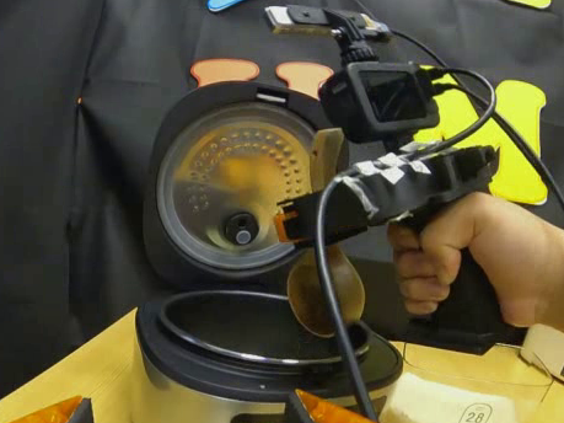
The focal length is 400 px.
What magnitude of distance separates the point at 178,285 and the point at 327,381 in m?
0.217

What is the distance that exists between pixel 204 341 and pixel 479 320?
0.590 ft

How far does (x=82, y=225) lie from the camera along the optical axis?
788mm

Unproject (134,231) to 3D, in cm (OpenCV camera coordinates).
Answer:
(-32.0, 4.9, 80.4)

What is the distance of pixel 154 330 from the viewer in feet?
0.868

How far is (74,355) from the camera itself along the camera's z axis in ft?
1.441

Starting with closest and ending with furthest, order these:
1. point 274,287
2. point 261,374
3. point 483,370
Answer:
1. point 261,374
2. point 274,287
3. point 483,370

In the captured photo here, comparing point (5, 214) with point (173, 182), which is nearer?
point (173, 182)

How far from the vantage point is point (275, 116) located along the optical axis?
1.230 ft

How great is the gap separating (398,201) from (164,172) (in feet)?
0.761

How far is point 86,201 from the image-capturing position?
792mm

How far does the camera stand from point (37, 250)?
723mm

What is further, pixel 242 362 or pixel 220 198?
pixel 220 198

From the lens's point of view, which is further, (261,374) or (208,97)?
(208,97)

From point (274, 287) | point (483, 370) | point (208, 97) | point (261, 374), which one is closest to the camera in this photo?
point (261, 374)

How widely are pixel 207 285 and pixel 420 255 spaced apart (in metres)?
0.240

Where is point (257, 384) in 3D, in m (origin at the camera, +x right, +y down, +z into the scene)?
(-0.010, 0.114, 0.207)

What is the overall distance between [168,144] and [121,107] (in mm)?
557

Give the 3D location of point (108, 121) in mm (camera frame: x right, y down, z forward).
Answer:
(-378, -239, 793)

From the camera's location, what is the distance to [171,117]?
33.9 cm

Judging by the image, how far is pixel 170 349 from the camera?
236mm

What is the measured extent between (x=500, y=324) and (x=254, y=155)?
28.7cm

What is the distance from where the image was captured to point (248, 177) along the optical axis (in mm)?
403
